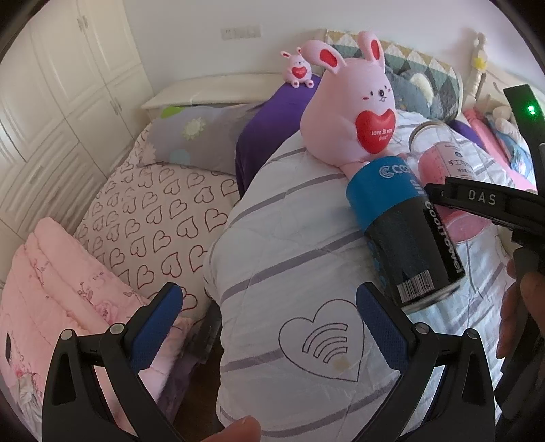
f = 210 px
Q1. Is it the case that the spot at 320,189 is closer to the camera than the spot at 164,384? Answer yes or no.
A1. Yes.

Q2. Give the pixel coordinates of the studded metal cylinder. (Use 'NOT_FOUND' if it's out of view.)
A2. NOT_FOUND

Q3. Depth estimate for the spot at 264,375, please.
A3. 12.3 centimetres.

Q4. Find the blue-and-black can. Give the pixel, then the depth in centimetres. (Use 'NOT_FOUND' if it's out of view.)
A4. 402,234, 11.6 centimetres

